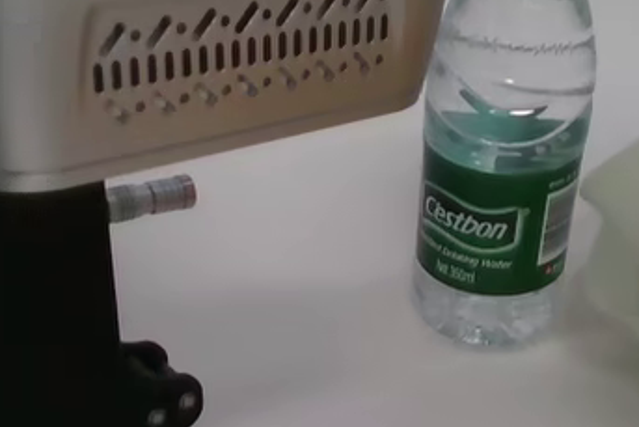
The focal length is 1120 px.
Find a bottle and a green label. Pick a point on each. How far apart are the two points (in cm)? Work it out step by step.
Bottle: at (511, 84), depth ≈ 38.8 cm
Green label: at (494, 230), depth ≈ 41.5 cm
Offset across the image ≈ 4.8 cm
Depth offset = 41.5 − 38.8 = 2.7 cm
Total distance = √(offset across the image² + depth offset²) = √(4.8² + 2.7²) = 5.5 cm
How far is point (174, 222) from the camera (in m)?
0.530
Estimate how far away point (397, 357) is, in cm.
45.1
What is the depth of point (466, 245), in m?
0.423
